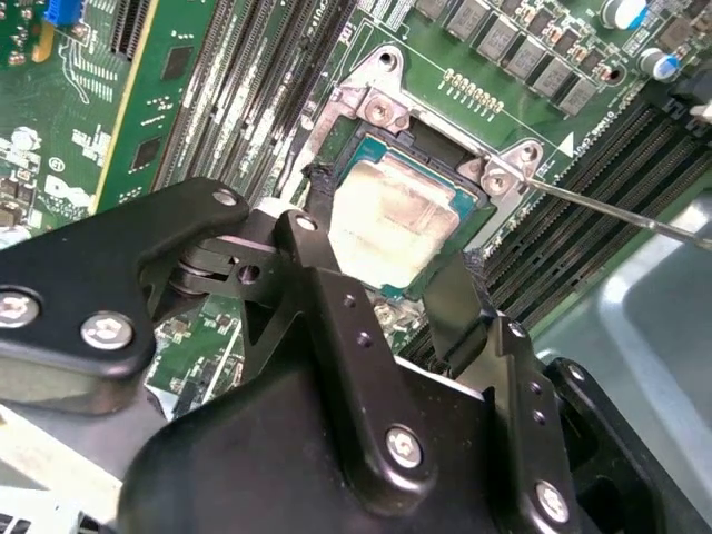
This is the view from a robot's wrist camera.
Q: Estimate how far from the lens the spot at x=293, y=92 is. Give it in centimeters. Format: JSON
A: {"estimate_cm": 13.7}
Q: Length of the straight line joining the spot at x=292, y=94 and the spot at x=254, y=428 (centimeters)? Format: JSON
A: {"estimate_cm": 10.7}
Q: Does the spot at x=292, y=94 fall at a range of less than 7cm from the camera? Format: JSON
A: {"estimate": false}
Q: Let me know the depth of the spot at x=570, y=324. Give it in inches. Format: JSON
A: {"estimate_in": 7.2}
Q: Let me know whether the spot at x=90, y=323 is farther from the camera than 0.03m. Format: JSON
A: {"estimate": true}
